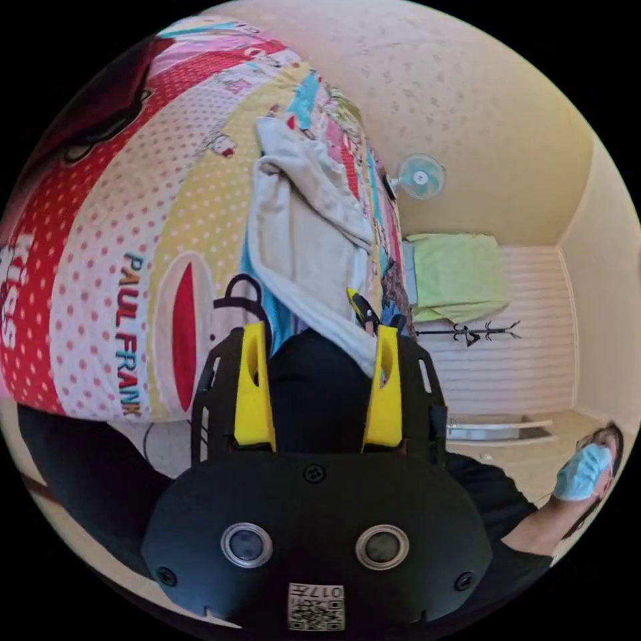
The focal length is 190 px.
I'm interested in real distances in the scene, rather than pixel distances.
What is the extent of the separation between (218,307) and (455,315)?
2396mm

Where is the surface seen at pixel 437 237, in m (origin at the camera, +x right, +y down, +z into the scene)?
(1.369, -1.086, 1.883)

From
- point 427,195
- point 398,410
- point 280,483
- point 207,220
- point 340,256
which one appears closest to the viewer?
point 280,483

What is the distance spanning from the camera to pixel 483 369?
6.022ft

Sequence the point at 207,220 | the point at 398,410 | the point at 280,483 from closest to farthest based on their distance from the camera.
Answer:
the point at 280,483
the point at 398,410
the point at 207,220

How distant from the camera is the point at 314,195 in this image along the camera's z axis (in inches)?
14.61

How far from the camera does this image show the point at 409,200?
5.015 ft

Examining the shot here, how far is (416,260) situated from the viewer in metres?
1.994

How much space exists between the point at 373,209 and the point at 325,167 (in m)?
0.501

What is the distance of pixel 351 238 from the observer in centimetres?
52.7

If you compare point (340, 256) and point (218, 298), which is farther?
point (340, 256)

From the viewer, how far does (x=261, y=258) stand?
9.93 inches

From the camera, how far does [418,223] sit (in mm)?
1836

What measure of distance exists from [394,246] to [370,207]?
0.377 metres

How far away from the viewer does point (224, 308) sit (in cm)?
21.7

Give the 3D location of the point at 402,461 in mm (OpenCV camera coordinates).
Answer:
(25, 43, 48)

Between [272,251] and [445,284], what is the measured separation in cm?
215.8

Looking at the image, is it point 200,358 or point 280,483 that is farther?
point 200,358

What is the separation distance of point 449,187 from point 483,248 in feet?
2.959

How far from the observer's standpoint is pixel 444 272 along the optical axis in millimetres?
1840

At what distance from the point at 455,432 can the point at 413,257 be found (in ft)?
6.437

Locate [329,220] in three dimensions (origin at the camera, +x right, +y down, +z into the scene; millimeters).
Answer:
(16, -277, 441)

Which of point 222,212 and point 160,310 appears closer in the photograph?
point 160,310
